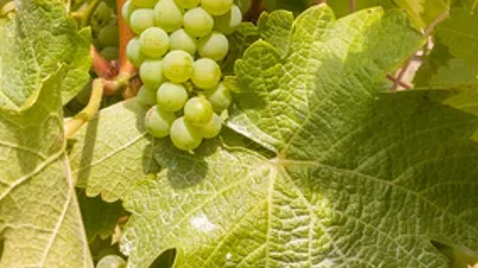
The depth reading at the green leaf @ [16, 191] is 78 cm.
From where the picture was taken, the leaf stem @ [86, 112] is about 80 cm away.
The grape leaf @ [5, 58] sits 81 cm from the camera.
